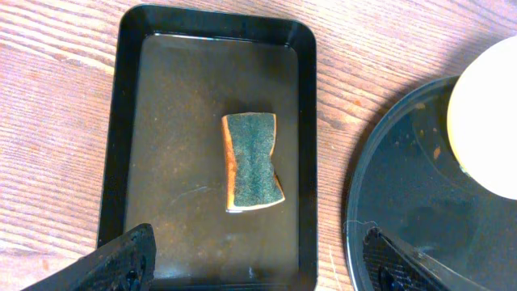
Point to the sponge tray. -> (132, 121)
